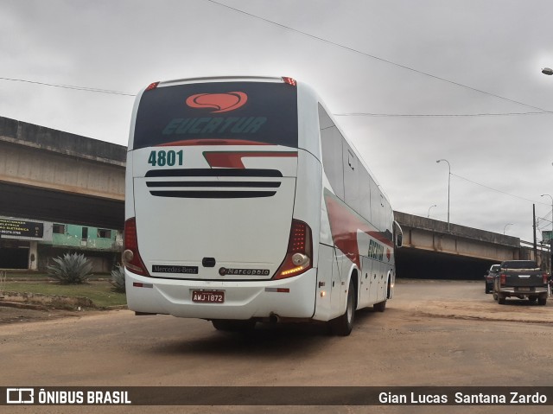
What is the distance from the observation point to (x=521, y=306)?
20422 millimetres

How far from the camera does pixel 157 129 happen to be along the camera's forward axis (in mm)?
7766

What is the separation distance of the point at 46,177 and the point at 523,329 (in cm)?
2138

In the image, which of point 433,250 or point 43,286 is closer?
point 43,286

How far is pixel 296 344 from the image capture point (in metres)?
9.04

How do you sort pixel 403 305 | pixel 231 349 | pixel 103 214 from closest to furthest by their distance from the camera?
pixel 231 349, pixel 403 305, pixel 103 214

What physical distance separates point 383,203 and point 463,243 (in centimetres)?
4243

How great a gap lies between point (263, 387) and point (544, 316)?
12642mm

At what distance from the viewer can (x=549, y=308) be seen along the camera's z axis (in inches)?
755

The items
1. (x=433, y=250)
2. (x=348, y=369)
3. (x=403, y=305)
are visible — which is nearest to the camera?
(x=348, y=369)

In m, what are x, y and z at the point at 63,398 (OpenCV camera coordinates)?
(-2.07, 1.86, 5.21)

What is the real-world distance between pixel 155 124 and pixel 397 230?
1373cm

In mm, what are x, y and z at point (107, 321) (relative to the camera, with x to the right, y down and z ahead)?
(-4010, 2707, 12727)

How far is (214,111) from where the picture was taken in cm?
764

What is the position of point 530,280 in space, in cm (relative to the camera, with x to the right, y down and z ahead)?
(990, 287, 2094)

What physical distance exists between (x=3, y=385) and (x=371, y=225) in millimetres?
9110

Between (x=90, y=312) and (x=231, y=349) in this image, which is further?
(x=90, y=312)

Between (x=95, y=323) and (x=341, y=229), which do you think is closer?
(x=341, y=229)

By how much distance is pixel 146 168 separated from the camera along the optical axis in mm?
7691

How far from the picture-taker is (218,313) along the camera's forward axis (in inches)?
285

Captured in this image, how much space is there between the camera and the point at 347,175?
10023 millimetres

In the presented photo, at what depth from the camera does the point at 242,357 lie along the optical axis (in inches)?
302

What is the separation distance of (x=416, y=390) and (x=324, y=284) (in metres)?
2.49
